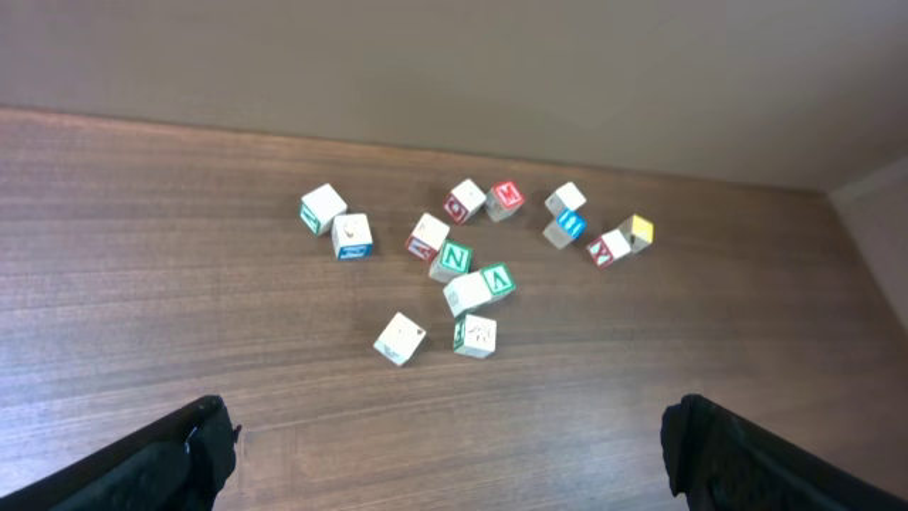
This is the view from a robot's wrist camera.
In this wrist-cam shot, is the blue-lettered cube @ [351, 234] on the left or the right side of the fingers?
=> Left
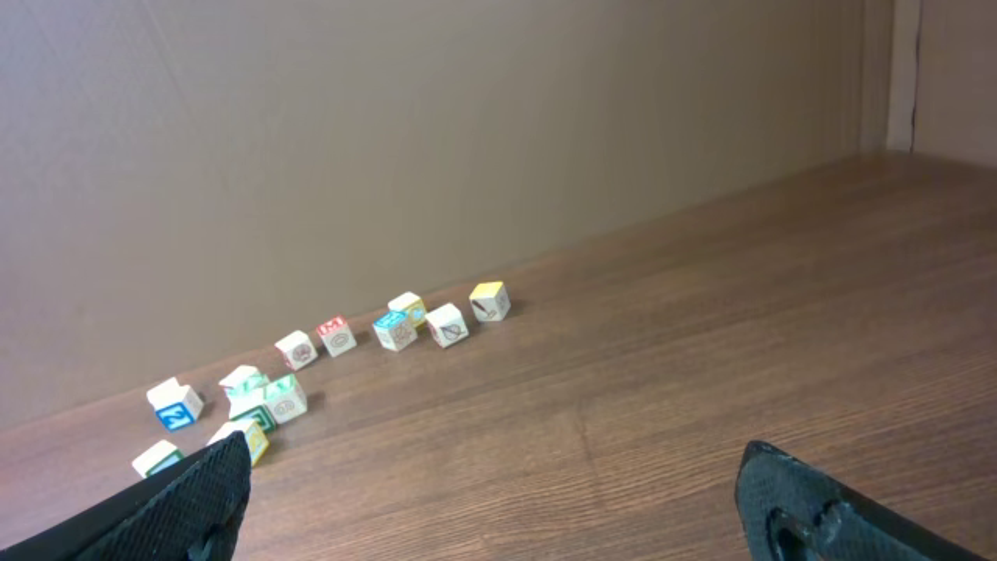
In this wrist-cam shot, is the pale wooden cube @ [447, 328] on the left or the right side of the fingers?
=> Left
